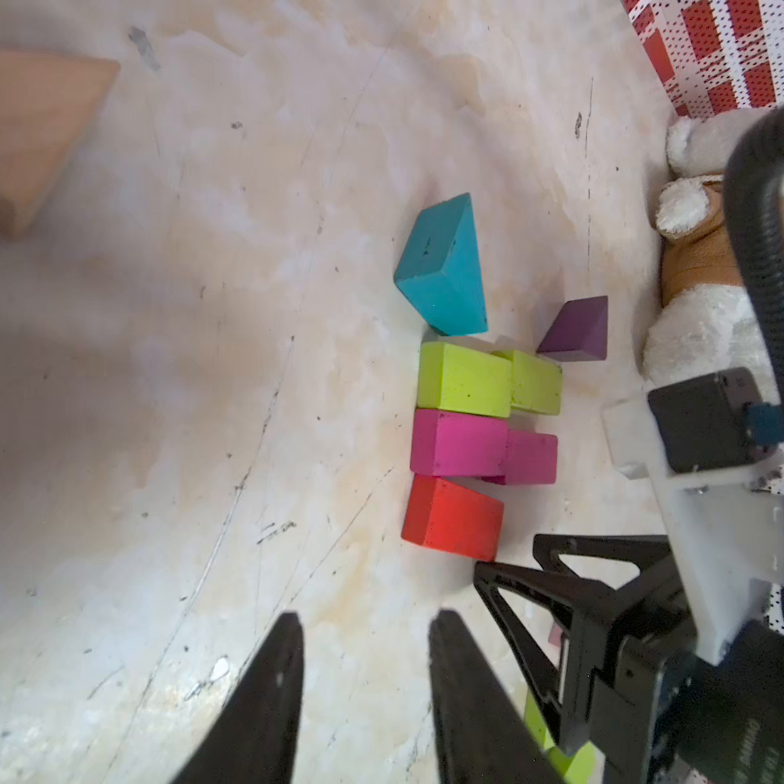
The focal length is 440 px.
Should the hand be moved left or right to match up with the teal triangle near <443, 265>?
right
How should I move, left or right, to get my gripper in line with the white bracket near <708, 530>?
right
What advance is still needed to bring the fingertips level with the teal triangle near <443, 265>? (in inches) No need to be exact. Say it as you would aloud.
five inches
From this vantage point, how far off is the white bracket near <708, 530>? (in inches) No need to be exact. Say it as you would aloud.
six inches
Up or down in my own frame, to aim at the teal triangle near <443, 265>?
up
